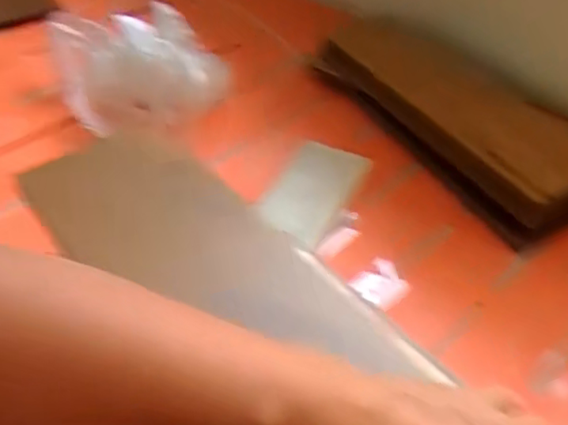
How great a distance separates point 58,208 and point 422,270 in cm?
44.0

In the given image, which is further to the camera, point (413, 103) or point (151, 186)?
point (413, 103)

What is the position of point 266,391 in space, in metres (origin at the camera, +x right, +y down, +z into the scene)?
(-0.008, 0.083, 0.275)

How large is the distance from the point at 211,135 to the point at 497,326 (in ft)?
1.740

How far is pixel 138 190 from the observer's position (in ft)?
1.766

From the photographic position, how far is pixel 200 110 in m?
0.942

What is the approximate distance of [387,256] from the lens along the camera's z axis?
758mm

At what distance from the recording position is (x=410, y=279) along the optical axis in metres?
0.740

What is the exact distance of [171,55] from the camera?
874 millimetres

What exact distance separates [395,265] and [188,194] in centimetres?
31.9

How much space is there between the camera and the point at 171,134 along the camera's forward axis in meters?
0.937

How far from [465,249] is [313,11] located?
2.622 ft

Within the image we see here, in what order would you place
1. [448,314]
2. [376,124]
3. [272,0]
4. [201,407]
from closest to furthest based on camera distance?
[201,407]
[448,314]
[376,124]
[272,0]

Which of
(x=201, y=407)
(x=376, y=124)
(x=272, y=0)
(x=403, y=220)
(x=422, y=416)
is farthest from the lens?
(x=272, y=0)

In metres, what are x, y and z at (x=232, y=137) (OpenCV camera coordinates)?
(-0.086, -0.124, 0.986)

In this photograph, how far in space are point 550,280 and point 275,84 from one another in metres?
0.534

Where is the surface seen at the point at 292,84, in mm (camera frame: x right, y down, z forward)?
(14, -215, 1003)

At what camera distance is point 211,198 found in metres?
0.551

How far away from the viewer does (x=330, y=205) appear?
791mm

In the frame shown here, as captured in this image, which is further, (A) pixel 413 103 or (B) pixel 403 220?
(A) pixel 413 103

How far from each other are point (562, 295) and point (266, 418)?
56.2 centimetres

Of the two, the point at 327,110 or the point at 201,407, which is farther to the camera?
the point at 327,110

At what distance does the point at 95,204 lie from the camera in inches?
21.35
